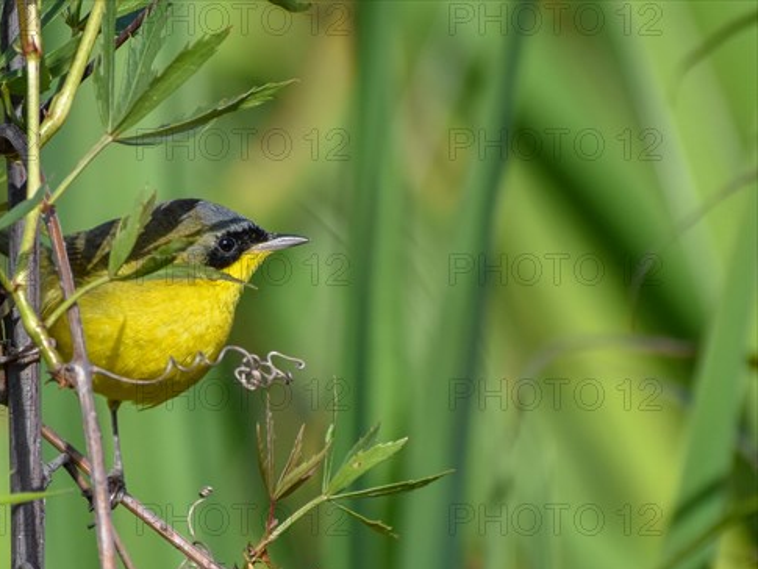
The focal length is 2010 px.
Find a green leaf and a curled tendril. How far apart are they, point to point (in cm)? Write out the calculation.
Green leaf: at (205, 116), depth: about 45.5 cm
Curled tendril: at (244, 372), depth: about 53.8 cm
Offset in the image plane: about 5.9 cm
Depth offset = 53.8 - 45.5 = 8.3 cm
Straight-line distance = sqrt(offset in the image plane^2 + depth offset^2) = sqrt(5.9^2 + 8.3^2) = 10.2 cm
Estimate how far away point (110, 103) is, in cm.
44.2
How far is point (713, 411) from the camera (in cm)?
79.6
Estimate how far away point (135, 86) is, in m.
0.44
